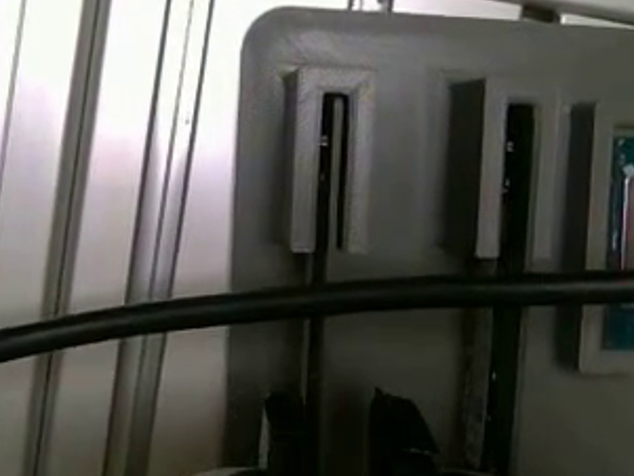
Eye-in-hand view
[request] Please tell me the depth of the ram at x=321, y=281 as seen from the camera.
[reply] ~17.6 cm
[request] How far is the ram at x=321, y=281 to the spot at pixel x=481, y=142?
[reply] ~4.4 cm
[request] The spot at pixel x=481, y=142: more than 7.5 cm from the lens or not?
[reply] yes
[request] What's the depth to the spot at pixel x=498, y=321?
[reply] ~18.1 cm
